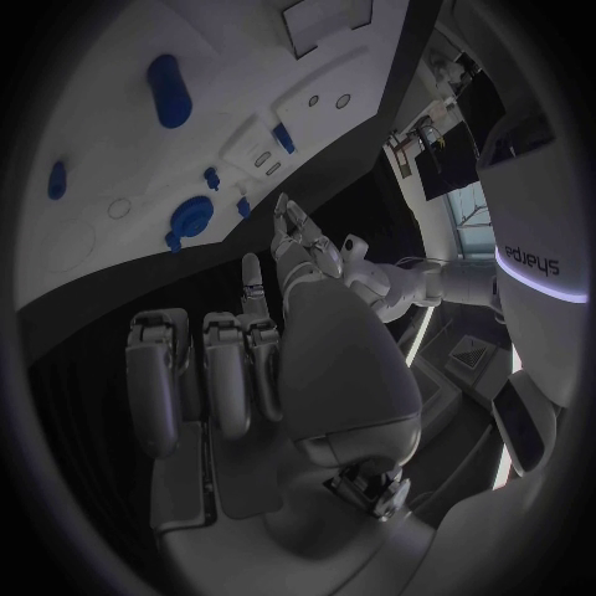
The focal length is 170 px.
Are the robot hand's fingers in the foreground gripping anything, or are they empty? The foreground fingers look empty, with nothing held in them.
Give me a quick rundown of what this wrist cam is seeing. A grey robot hand fills the foreground, with a second robot hand and arm reaching in behind it. Several blue parts sit on a white work surface at the upper left. On the right is a white robot body with a glowing light strip and 'sharpa' lettering, which appears upside down.
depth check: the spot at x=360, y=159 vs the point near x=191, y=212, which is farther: The spot at x=360, y=159
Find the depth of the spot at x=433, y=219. Approx. 86.4 inches
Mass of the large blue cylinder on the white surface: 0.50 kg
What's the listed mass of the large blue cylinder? The large blue cylinder is listed at 0.50 kg.
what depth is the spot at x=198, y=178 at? Approx. 5.8 inches
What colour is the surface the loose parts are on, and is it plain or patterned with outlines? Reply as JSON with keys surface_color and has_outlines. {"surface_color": "white", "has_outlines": true}
